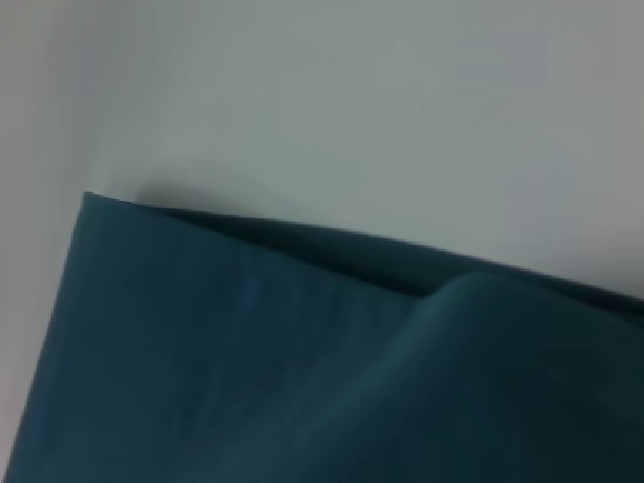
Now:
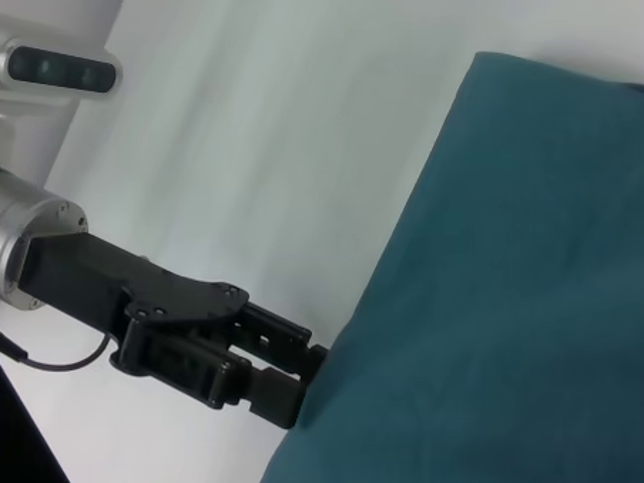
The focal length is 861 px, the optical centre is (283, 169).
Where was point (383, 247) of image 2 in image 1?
[27, 405]
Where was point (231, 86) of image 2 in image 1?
out of view
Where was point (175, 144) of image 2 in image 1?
out of view
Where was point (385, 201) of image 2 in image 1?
[24, 351]
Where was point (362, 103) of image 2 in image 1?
out of view
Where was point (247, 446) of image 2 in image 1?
out of view
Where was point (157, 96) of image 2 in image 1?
out of view
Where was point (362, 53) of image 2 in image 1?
out of view
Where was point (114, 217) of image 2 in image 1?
out of view
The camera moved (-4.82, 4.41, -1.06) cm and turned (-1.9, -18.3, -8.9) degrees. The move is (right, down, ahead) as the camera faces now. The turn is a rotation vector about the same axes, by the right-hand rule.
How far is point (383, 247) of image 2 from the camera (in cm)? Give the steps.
Match in image 1: (27, 405)
Lens distortion: small
Without the rotation = (27, 405) rotated by (1.9, 18.3, 8.9) degrees = (280, 345)
Disparity in x = 280 - 383 = -103 px
Pixels from centre = 280 - 283 = -3 px
Depth = (focal length * move right - pixels from centre * move ahead) / disparity = (861 * (-4.82) - (-3) * (-1.06)) / (-103) = (-4150.02 - 3.18) / (-103) = -4153.2 / (-103) = 40.3 cm
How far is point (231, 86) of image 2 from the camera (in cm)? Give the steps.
Match in image 1: out of view, so can't triangulate
Estimated depth: about 61.7 cm
